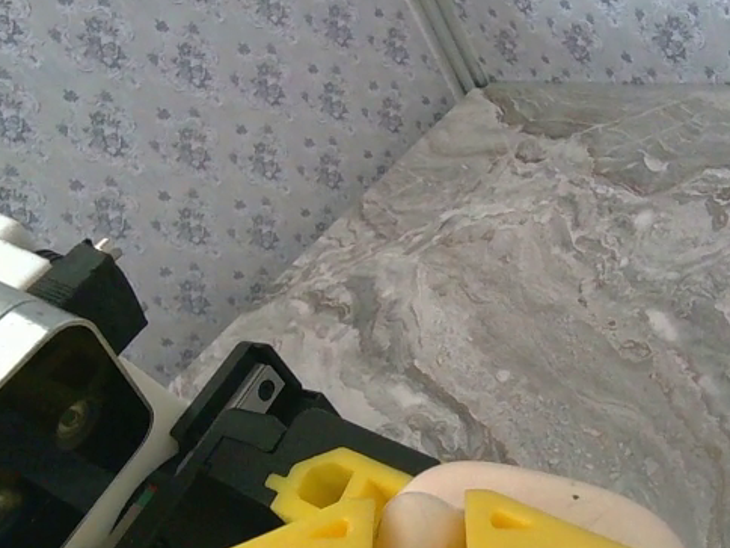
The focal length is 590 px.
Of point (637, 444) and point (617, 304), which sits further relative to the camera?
point (617, 304)

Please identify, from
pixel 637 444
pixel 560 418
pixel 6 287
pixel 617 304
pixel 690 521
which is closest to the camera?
pixel 6 287

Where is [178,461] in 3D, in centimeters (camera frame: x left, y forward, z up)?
(4.8, 15.5, -4.9)

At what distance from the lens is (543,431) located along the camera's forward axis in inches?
14.63

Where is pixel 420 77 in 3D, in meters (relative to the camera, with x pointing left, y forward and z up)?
(-0.076, 0.810, 0.266)

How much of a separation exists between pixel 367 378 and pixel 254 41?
0.42m

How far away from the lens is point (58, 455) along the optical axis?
106 millimetres

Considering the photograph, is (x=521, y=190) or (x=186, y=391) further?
(x=186, y=391)

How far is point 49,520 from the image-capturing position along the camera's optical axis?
10.8 cm

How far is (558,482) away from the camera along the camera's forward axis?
3.71 inches

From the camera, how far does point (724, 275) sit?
37.9 centimetres

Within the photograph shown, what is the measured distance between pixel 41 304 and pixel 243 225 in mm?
643

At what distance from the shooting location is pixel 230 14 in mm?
666

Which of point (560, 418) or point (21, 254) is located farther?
point (560, 418)

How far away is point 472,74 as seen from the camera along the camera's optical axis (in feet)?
2.68

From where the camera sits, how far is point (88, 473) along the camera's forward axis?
11.3 centimetres

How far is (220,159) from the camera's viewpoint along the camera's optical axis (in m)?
0.70

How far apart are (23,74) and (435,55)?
0.49 meters

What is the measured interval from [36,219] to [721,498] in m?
0.64

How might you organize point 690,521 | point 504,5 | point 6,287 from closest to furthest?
point 6,287, point 690,521, point 504,5

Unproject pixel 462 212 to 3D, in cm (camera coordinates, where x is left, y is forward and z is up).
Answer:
(-10.0, 60.0, 6.3)

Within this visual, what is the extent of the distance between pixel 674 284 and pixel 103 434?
1.276 ft

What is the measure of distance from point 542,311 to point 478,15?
46.5 centimetres
